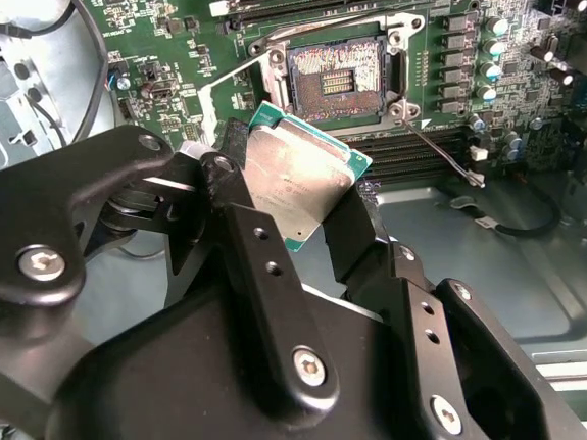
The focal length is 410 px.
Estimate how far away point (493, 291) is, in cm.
22.4
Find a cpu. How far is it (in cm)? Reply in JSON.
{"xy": [299, 176], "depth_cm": 14.5}
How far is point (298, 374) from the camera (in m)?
0.06
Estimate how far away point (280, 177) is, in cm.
14.5
